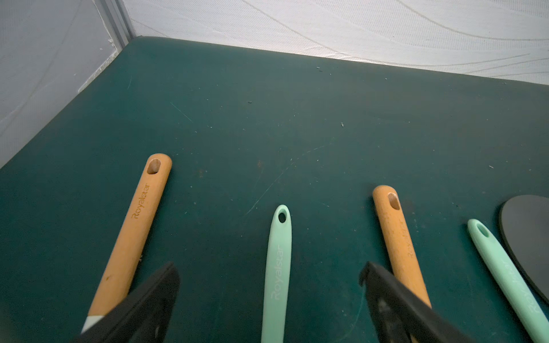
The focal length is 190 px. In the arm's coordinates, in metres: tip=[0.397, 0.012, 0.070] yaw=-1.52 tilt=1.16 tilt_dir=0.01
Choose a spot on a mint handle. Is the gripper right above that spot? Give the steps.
Mint handle: at (276, 237)
Where the gripper would land: (265, 293)
Offset right in the image: about 0.009 m
Offset up in the image: about 0.036 m
Image right, in the arm's axes = (cos(yaw), sin(yaw)) = (cos(-1.52), sin(-1.52)) = (0.051, -0.999)
Image up, in the arm's axes = (-sin(yaw), cos(yaw)) = (0.999, 0.051)
Move = offset right * image right + offset up * image up = 0.009 * (0.051, -0.999) + 0.036 * (0.999, 0.051) = (0.036, -0.007) m
Target = tip + move = (0.397, 0.012) + (0.036, -0.007) = (0.433, 0.005) m
Distance to move = sqrt(0.036^2 + (-0.007)^2) = 0.037 m
Lined up (within 0.02 m)? 0.037 >= 0.02, so no
